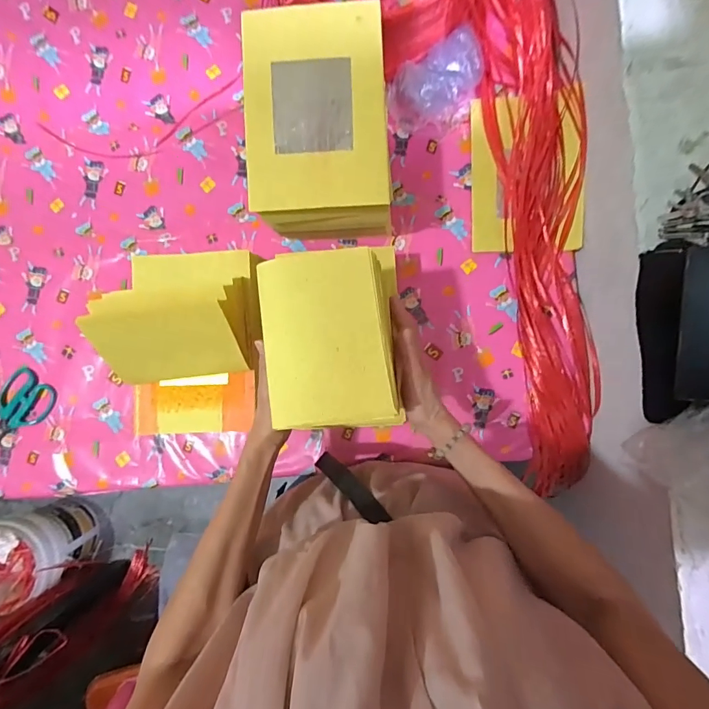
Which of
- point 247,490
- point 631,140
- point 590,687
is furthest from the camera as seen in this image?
point 631,140

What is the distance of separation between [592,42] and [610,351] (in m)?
0.419

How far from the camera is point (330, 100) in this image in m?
0.470

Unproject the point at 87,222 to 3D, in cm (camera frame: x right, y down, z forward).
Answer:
(-42.2, -20.8, 65.0)

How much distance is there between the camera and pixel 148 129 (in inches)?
25.58

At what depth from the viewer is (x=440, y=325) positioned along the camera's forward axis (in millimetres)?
630

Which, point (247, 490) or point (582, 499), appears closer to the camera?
point (247, 490)

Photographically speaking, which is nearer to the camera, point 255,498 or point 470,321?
point 255,498

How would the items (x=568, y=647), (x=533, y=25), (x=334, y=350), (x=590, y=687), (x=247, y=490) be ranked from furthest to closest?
(x=533, y=25) → (x=247, y=490) → (x=334, y=350) → (x=568, y=647) → (x=590, y=687)

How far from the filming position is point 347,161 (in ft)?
1.532

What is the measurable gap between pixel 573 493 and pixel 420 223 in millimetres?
489

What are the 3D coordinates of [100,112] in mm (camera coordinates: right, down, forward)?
(-400, -382, 650)

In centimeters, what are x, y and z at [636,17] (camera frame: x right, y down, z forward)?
(33.9, -40.6, 49.6)

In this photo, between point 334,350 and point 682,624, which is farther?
point 682,624

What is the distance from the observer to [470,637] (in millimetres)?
219

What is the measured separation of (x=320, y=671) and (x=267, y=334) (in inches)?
10.31

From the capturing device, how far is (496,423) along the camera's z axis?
61.9 cm

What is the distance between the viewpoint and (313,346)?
38.4 cm

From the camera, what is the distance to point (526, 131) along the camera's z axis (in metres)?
0.605

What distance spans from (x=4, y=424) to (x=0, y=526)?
2.542ft

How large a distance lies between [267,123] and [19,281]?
1.603 feet

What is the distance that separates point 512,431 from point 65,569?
1376mm

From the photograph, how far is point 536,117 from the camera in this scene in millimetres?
598
